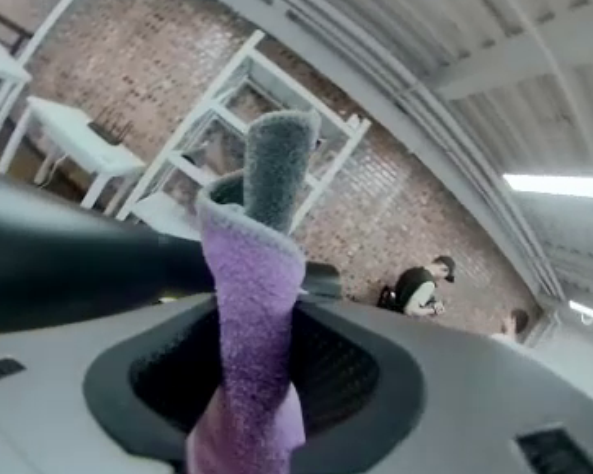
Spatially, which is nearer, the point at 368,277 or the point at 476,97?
the point at 476,97

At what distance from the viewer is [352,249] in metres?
2.497

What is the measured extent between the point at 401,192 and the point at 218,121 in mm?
1925

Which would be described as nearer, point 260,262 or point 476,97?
point 260,262

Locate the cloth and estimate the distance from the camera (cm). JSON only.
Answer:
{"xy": [252, 301], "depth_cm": 8.6}

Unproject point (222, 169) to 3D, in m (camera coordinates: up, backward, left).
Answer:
(0.579, -2.020, 0.640)

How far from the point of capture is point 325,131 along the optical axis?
1879 millimetres

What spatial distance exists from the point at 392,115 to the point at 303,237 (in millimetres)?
1496

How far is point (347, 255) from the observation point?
250.4cm

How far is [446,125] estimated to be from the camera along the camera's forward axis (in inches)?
76.64

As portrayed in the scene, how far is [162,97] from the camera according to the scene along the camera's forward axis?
68.19 inches

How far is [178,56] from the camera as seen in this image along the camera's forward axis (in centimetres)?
164.9

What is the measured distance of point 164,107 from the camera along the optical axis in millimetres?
1763

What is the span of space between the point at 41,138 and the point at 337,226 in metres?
3.154

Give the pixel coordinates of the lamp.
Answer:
(44,244)

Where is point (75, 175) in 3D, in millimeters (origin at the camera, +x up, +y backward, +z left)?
(465, -1736, 2086)

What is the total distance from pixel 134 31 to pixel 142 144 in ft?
3.816

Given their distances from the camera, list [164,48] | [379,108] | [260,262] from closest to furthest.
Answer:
[260,262], [164,48], [379,108]

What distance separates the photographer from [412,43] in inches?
65.40
